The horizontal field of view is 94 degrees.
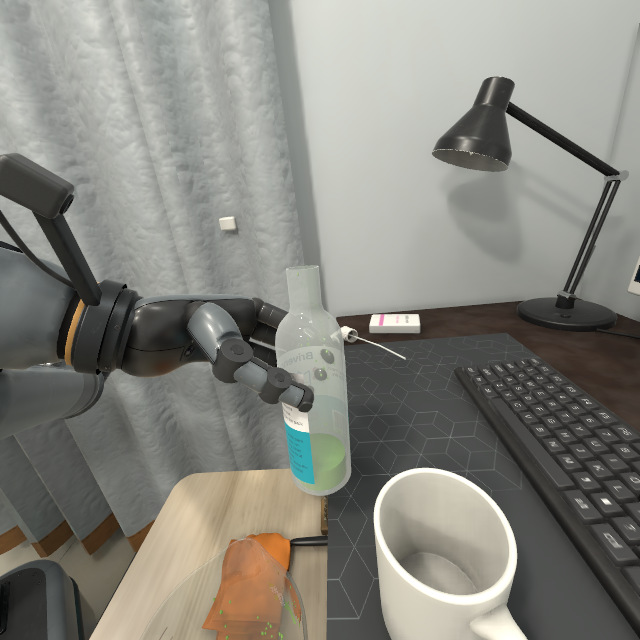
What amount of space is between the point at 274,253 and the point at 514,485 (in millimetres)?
539

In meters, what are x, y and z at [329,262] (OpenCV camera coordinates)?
(0.024, -0.146, 0.753)

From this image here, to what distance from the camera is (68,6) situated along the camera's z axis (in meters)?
0.48

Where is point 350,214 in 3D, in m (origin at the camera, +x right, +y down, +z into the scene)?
(0.073, -0.252, 0.709)

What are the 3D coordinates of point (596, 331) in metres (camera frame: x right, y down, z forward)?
(0.534, 0.022, 0.573)

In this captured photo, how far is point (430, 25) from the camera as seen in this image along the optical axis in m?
0.58

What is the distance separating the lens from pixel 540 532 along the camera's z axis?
0.26m

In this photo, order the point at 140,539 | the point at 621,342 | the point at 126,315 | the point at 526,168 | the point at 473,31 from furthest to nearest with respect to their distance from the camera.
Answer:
the point at 140,539
the point at 526,168
the point at 473,31
the point at 621,342
the point at 126,315

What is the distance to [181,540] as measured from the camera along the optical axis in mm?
415

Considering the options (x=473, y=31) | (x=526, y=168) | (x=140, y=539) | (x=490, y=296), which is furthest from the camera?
(x=140, y=539)

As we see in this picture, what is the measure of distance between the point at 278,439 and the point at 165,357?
776 mm

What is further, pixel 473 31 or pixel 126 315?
pixel 473 31

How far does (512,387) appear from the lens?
406mm

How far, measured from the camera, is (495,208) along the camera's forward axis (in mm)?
692

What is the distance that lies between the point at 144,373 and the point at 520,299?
857 mm

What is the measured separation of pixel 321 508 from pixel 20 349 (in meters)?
0.40

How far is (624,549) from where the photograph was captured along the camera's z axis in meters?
0.22

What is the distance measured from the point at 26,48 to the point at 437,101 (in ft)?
2.50

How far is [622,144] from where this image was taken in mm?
616

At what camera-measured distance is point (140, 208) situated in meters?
0.59

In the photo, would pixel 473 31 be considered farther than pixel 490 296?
No

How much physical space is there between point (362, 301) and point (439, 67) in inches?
20.25
